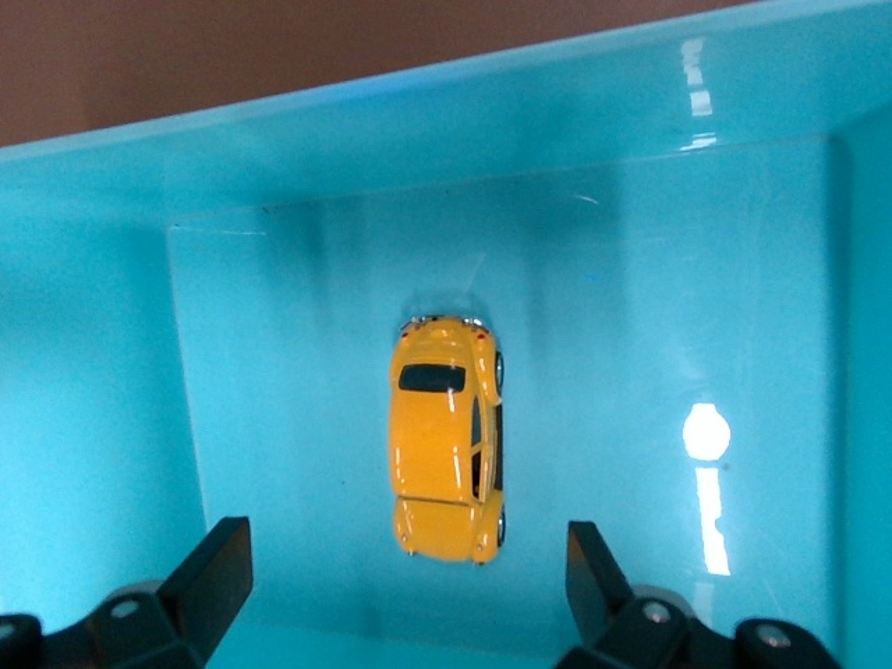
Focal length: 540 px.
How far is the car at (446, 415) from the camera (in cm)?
22.6
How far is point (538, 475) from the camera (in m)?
0.24
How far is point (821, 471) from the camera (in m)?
0.20
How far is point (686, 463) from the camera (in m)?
0.22
